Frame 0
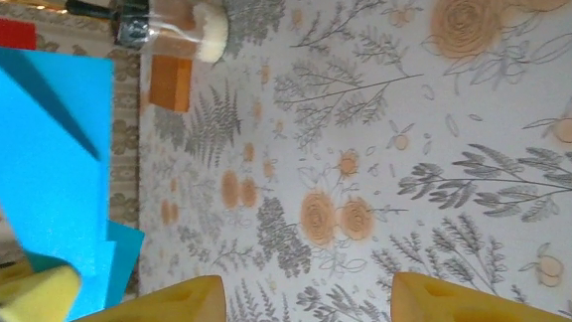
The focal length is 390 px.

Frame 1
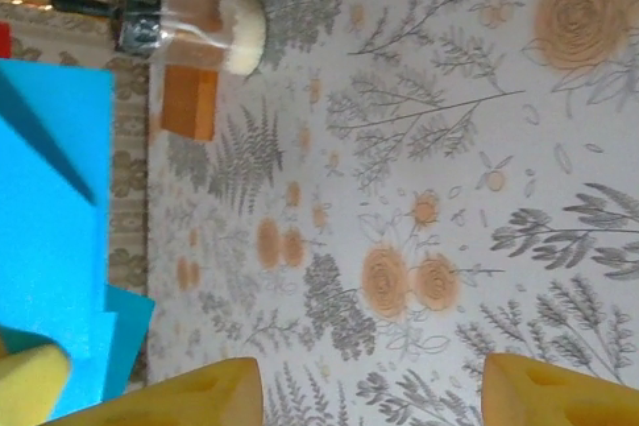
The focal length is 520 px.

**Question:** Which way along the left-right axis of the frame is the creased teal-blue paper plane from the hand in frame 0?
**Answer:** Left.

